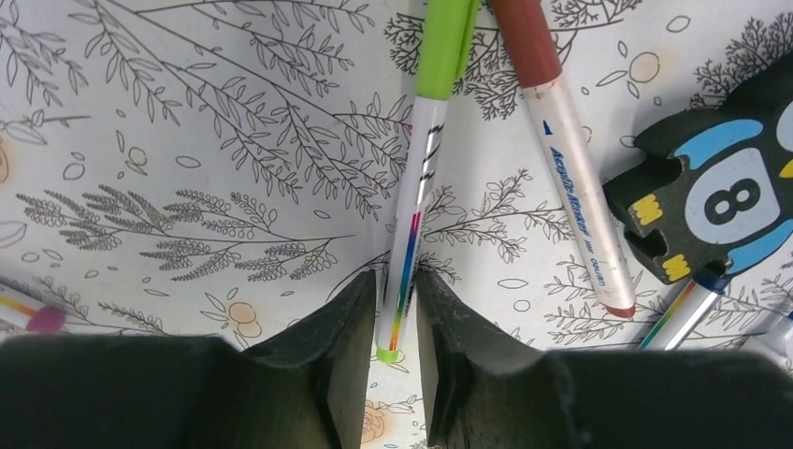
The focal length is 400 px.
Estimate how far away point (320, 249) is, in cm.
14.6
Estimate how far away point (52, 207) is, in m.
0.14
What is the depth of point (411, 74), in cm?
12.2
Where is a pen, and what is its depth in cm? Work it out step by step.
Pixel: (529, 44)
Opposite edges: (548, 163), (587, 149)
Size in pixels = sqrt((587 - 548)^2 + (163 - 149)^2) = 41 px
Actual size: about 1.2 cm
Distance from the camera = focal length * actual size / size in pixels = 400 * 1.2 / 41 = 11.7 cm
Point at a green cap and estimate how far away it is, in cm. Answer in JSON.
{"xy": [450, 21], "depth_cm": 10.3}
